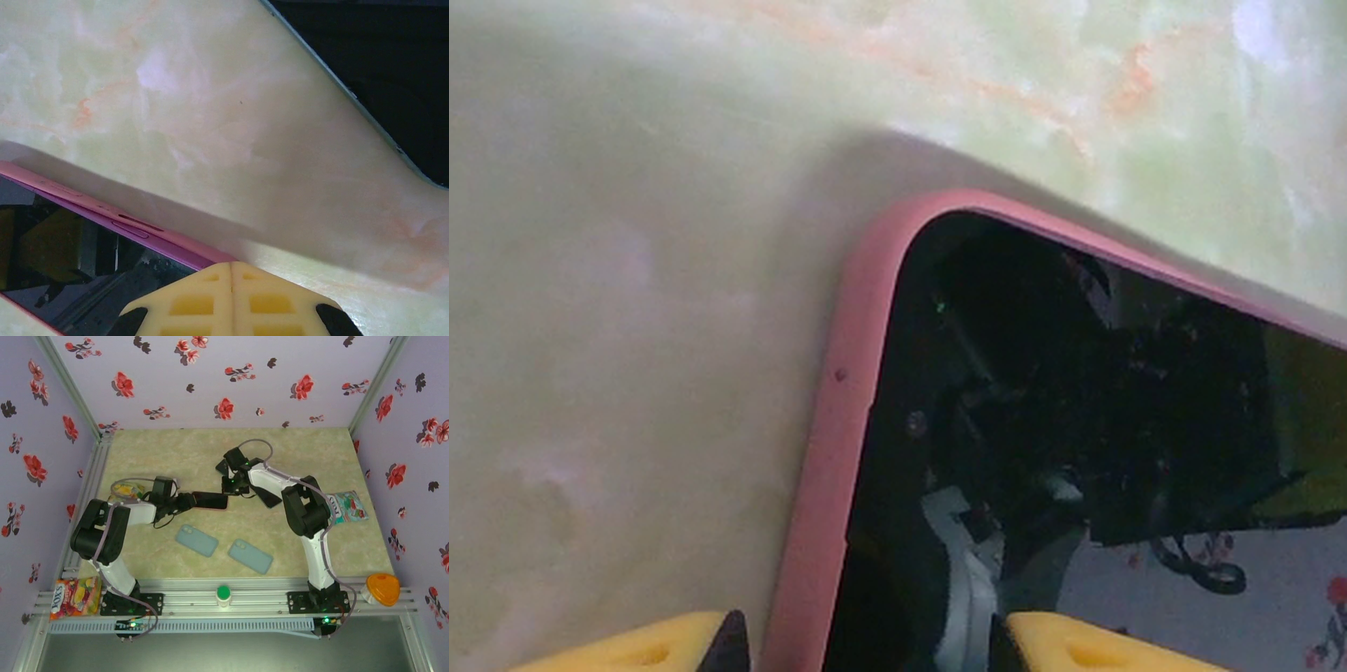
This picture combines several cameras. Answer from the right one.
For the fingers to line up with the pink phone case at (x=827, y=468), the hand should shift five millimetres to the left.
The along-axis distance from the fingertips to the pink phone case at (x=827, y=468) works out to eleven millimetres.
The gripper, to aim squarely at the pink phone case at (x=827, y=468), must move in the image up.
